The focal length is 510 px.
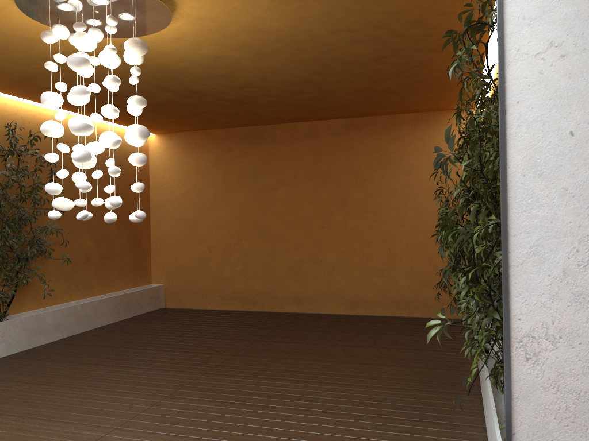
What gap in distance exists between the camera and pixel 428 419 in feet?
12.0

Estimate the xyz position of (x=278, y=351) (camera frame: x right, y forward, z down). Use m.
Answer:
(-0.18, 5.67, 1.45)

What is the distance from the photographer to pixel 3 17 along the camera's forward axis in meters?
3.74

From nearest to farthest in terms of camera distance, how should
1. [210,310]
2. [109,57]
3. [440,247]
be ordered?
[440,247] → [109,57] → [210,310]

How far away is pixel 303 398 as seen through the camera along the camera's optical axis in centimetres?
414

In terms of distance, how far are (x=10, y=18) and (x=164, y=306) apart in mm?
5840

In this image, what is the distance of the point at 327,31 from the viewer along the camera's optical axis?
4.15m

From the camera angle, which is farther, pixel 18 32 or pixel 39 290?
pixel 39 290

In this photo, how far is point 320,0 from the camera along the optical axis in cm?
356

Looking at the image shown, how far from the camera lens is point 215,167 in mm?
8473

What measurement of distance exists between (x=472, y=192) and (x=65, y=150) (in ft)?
8.81

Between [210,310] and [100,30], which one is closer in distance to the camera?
[100,30]

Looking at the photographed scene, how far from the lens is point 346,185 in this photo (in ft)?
25.6

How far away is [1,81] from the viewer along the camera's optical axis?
5.39 metres

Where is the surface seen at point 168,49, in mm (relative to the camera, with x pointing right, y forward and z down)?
(-1112, 4512, -1514)

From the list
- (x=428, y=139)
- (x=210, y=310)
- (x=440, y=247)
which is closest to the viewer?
(x=440, y=247)

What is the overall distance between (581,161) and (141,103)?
2.73 metres

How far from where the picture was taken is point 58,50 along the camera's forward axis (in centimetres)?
448

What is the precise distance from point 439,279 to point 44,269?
212 inches

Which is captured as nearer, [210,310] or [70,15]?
[70,15]

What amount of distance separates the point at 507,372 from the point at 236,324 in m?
5.64

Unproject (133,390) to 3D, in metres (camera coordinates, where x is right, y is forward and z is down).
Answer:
(-1.41, 4.44, 1.48)

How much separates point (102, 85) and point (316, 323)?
4079 mm
